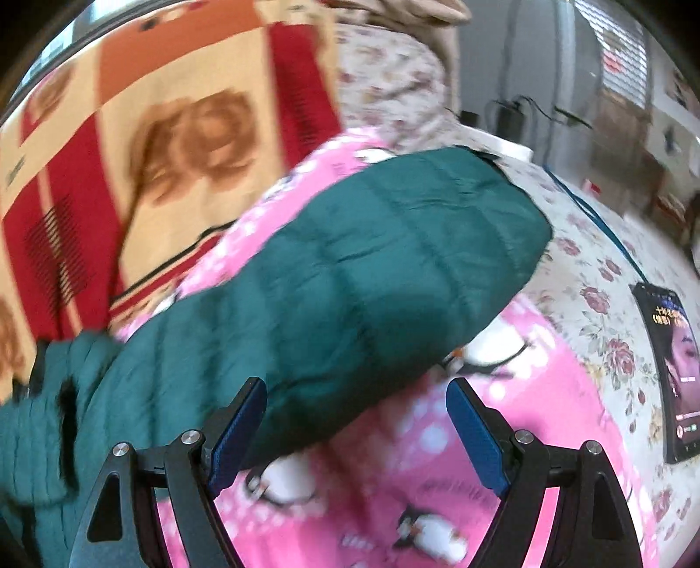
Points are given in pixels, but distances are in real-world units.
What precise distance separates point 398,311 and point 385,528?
13.3 cm

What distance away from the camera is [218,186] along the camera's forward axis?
0.262 meters

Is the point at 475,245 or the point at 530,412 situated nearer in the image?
the point at 530,412

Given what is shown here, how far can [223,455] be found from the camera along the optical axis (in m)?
0.066

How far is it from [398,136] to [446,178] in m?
0.251

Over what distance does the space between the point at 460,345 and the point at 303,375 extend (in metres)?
0.085

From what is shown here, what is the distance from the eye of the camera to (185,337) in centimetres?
15.8

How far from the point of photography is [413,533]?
114 millimetres

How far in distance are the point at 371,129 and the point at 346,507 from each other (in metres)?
0.333

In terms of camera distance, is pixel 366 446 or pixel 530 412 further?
pixel 366 446

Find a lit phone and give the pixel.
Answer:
[676, 372]

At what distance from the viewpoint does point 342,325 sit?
14.1 centimetres

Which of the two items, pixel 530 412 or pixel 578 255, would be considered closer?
pixel 530 412

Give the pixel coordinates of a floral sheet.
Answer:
(590, 271)

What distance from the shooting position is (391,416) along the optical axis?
14.6 centimetres

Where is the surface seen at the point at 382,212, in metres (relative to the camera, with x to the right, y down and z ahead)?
(0.019, -0.062, 0.162)

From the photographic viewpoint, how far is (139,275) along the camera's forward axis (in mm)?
247

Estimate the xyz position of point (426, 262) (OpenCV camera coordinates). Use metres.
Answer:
(0.041, -0.026, 0.145)

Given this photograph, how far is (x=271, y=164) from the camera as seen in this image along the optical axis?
265 mm
